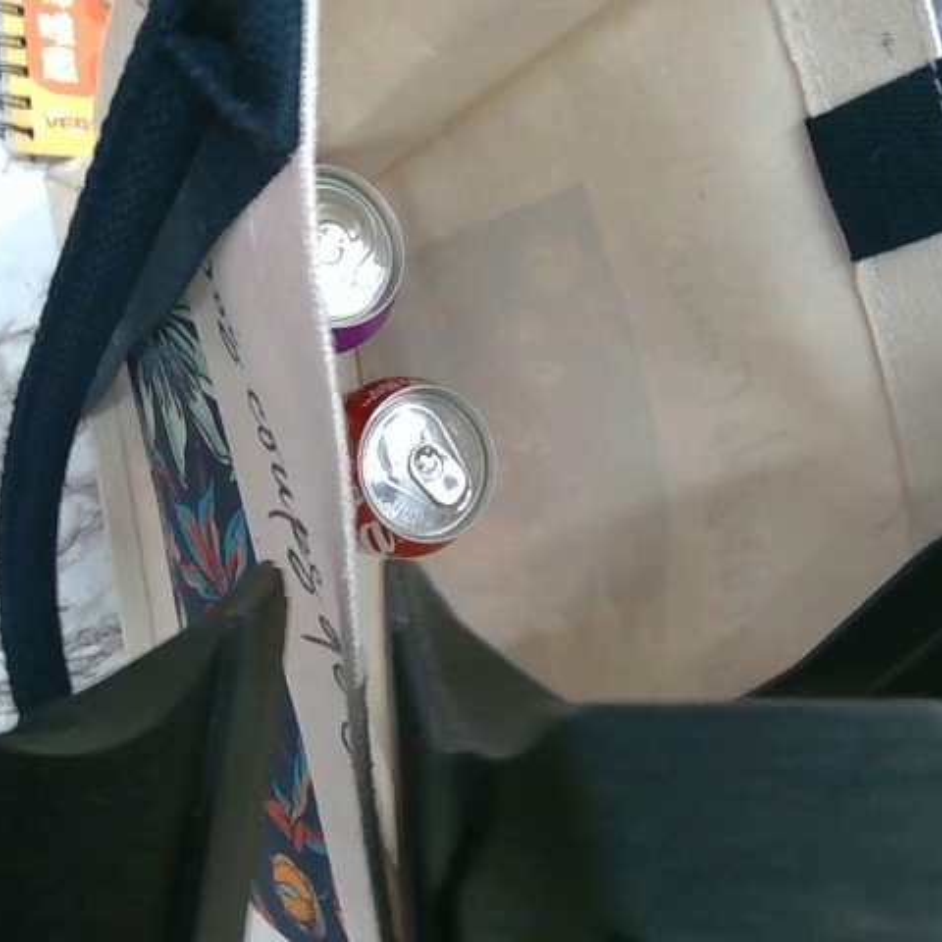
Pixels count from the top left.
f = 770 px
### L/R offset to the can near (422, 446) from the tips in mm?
26 millimeters to the right

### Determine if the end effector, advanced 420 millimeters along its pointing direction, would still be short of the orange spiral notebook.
No

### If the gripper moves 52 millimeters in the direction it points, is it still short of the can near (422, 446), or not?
Yes

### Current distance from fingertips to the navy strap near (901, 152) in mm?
Approximately 162 millimeters

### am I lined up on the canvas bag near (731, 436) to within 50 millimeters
No

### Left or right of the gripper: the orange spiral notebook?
Left

